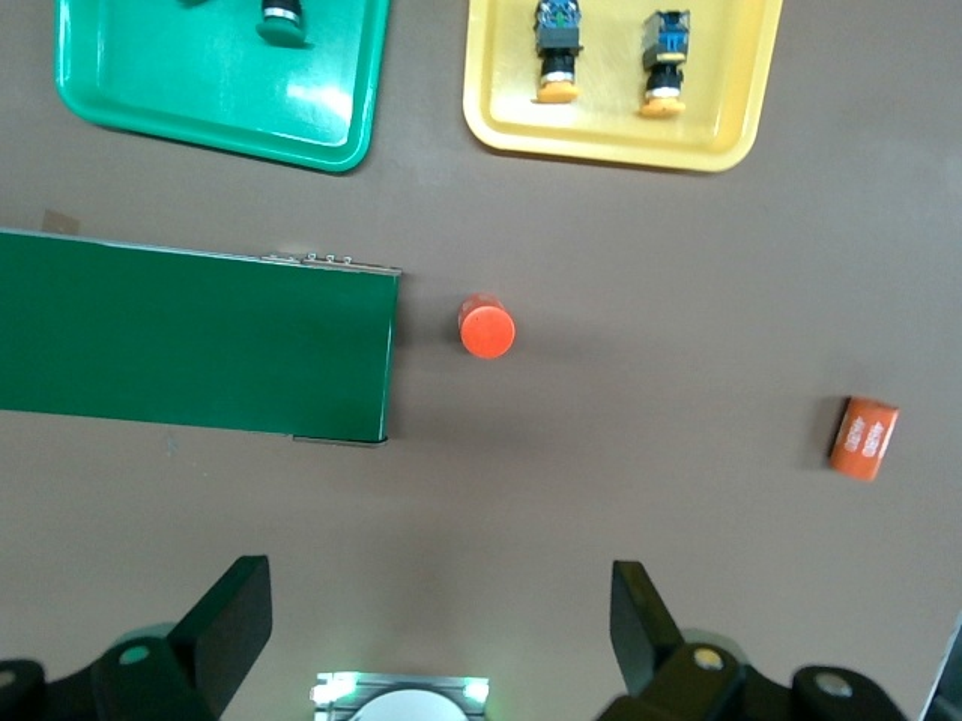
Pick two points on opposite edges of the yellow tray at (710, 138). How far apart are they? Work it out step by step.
Real size ~ 26.5 cm
Edge pixels: (465, 85), (764, 85)
Apparent size = 764 - 465 = 299 px
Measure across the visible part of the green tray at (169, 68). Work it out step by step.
Real size ~ 25.6 cm
Edge pixels: (57, 86), (376, 86)
Apparent size = 376 - 57 = 319 px
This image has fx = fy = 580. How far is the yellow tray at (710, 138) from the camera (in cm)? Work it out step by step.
Distance = focal length * real size / apparent size = 580 * 26.5 / 299 = 51.4 cm
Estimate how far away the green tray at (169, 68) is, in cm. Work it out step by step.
Distance = focal length * real size / apparent size = 580 * 25.6 / 319 = 46.5 cm
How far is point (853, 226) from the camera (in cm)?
57.4
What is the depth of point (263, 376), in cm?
49.5
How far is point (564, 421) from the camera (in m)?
0.602
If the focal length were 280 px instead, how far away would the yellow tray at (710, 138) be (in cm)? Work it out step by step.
Distance = focal length * real size / apparent size = 280 * 26.5 / 299 = 24.8 cm
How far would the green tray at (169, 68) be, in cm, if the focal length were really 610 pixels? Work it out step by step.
Distance = focal length * real size / apparent size = 610 * 25.6 / 319 = 49.0 cm
